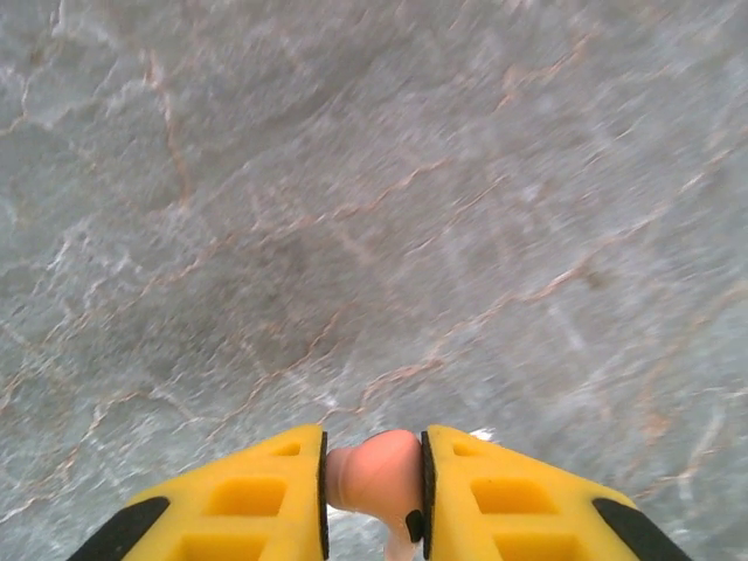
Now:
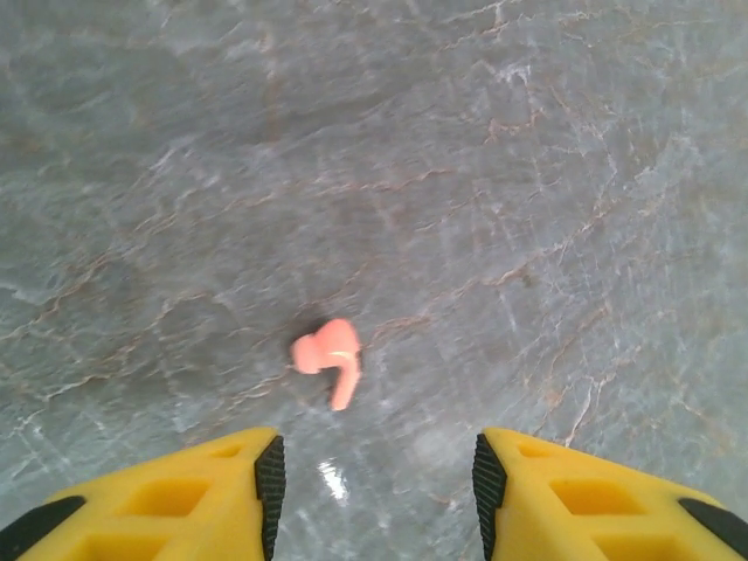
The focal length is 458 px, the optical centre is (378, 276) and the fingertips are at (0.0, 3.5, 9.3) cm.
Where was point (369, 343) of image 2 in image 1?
[358, 406]
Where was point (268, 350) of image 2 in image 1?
[227, 437]
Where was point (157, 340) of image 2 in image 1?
[96, 450]
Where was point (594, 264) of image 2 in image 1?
[713, 230]
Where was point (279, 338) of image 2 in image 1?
[238, 422]
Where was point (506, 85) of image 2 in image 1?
[527, 12]
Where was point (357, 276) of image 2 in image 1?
[328, 331]
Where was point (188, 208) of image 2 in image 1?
[100, 302]
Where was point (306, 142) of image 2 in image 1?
[231, 184]
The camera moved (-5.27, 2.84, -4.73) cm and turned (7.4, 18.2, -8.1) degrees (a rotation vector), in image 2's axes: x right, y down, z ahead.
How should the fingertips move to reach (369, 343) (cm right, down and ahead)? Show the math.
Same point in image 1: (358, 406)
Lens distortion: small
Without the rotation = (358, 406) rotated by (-7.4, -18.2, 8.1) degrees = (174, 470)
Shift in x = 174 - 369 = -195 px
Pixels from centre = 174 - 378 = -204 px
Depth = (focal length · move right - pixels from centre · move ahead) / shift = (458 · (-5.27) - (-204) · (-4.73)) / (-195) = (-2413.66 - 964.92) / (-195) = -3378.58 / (-195) = 17.3 cm
Right of the camera = (x - centre x) · depth / focal length = (369 - 378) · 17.3 / 458 = -0.3 cm
Down from the camera = (y - centre y) · depth / focal length = (343 - 276) · 17.3 / 458 = 2.5 cm
From the fingertips = (right, down, depth) - fingertips = (-0.3, 2.5, 17.3) - (0.0, 3.5, 9.3) = (-0.3, -1.0, 8.0) cm
Between the fingers? no
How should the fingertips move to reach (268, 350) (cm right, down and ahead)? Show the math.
Same point in image 1: (227, 437)
Lens distortion: small
Without the rotation = (227, 437) rotated by (-7.4, -18.2, 8.1) degrees = (-11, 506)
Shift in x = -11 - 268 = -279 px
Pixels from centre = -11 - 378 = -389 px
Depth = (focal length · move right - pixels from centre · move ahead) / shift = (458 · (-5.27) - (-389) · (-4.73)) / (-279) = (-2413.66 - 1839.97) / (-279) = -4253.63 / (-279) = 15.2 cm
Right of the camera = (x - centre x) · depth / focal length = (268 - 378) · 15.2 / 458 = -3.7 cm
Down from the camera = (y - centre y) · depth / focal length = (350 - 276) · 15.2 / 458 = 2.5 cm
From the fingertips = (right, down, depth) - fingertips = (-3.7, 2.5, 15.2) - (0.0, 3.5, 9.3) = (-3.7, -1.0, 5.9) cm
Between the fingers? no
